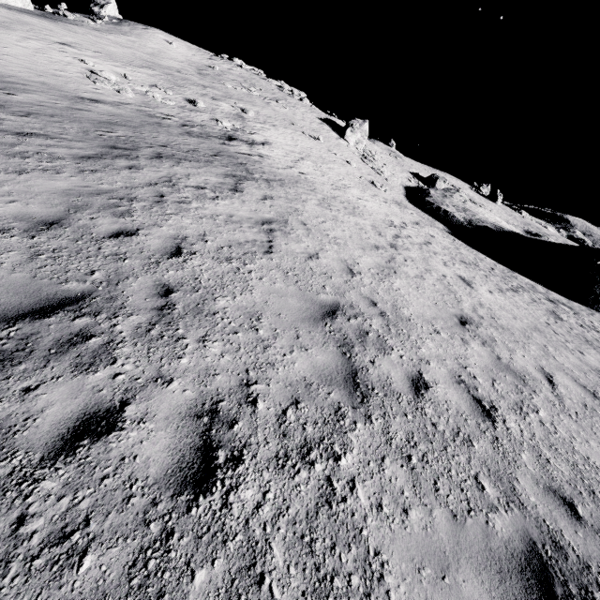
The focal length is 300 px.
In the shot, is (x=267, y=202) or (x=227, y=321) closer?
(x=227, y=321)

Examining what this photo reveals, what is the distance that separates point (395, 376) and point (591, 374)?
21.9 ft

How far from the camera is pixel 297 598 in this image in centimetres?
208

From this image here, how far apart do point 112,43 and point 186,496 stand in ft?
129

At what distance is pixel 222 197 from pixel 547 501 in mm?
9298

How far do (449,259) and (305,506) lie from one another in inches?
586

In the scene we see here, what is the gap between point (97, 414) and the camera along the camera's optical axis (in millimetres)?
2758

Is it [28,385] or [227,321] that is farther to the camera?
[227,321]

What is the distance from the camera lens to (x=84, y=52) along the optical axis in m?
20.5

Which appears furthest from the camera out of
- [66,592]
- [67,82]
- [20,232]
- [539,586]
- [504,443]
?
[67,82]

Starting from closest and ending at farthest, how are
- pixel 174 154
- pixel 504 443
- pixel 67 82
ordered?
1. pixel 504 443
2. pixel 174 154
3. pixel 67 82

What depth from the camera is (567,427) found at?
4.99m

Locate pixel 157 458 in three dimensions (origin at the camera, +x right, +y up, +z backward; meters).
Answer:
(-1.22, -1.37, -2.58)

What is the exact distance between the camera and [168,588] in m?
1.94

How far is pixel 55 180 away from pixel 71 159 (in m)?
1.65

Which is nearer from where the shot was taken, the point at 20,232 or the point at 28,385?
the point at 28,385

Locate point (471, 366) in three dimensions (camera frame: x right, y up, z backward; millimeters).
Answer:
(3224, -1245, -5652)

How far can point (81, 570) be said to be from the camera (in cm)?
191

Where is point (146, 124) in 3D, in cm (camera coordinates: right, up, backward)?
(-727, 834, -1423)

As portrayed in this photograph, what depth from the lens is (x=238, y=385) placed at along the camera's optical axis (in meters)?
3.49

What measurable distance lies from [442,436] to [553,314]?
1443 centimetres

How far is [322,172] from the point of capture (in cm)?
2203

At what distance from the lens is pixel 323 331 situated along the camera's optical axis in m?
5.00
